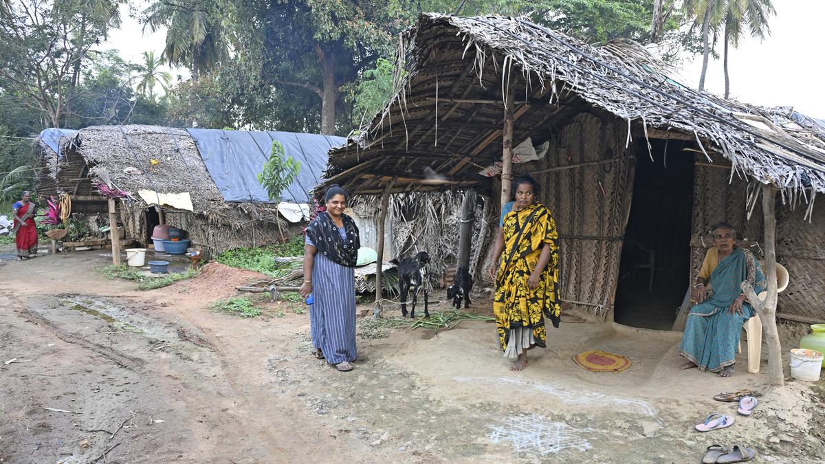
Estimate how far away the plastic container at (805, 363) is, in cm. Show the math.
Endpoints: (789, 357), (824, 357)
True size: about 26.1 cm
Apparent size = 824 - 789 = 35 px
Focal length: about 470 px
Depth = focal length * true size / apparent size = 470 * 26.1 / 35 = 350.5 cm
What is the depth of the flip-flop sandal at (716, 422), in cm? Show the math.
Endpoints: (694, 426), (734, 417)
True size: about 25.6 cm
Apparent size = sqrt((734 - 694)^2 + (426 - 417)^2) = 41 px
Depth = focal length * true size / apparent size = 470 * 25.6 / 41 = 293.5 cm
